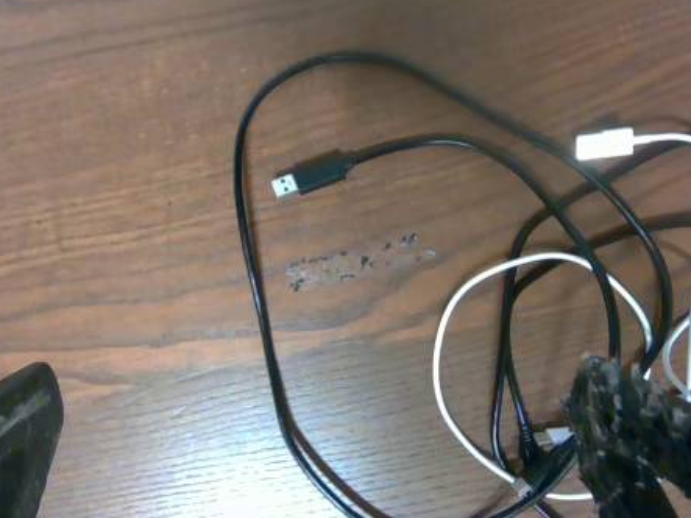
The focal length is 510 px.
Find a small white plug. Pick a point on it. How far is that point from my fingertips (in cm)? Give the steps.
Where the fingertips would meet: pixel (304, 421), depth ≈ 9.5 cm
Small white plug: pixel (602, 144), depth ≈ 26.8 cm
Forward = object depth − fingertip depth = 26.8 − 9.5 = 17.3 cm
Right of the fingertips ≈ 15.9 cm
Down from the fingertips ≈ -8.3 cm
Straight-line distance = √(forward² + right² + down²) = √(17.3² + 15.9² + (-8.3)²) = 24.9 cm
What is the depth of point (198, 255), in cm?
28.8
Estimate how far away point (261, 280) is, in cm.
28.4
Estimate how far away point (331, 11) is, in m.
0.289
